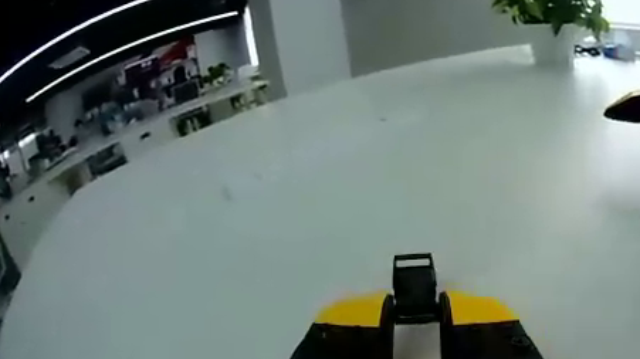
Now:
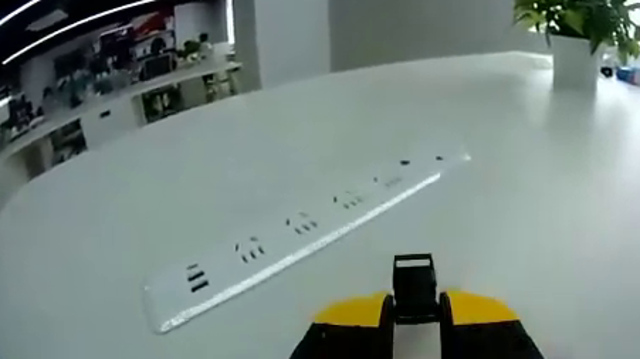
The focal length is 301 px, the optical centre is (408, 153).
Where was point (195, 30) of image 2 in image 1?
[216, 56]
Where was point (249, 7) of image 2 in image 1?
[268, 29]
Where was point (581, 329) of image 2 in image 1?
[455, 176]
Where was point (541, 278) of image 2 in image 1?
[442, 159]
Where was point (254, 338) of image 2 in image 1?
[288, 191]
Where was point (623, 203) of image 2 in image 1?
[527, 127]
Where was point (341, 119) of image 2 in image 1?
[349, 106]
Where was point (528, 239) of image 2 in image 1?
[443, 144]
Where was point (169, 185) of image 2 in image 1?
[232, 152]
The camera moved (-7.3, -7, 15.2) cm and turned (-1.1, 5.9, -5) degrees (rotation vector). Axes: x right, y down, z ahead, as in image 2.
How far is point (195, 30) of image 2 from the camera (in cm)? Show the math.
Same point in image 1: (216, 56)
Lens distortion: too large to triangulate
Estimated depth ≈ 447.0 cm
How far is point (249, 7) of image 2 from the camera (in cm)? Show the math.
Same point in image 1: (268, 29)
Lens distortion: too large to triangulate
Estimated depth ≈ 184.3 cm
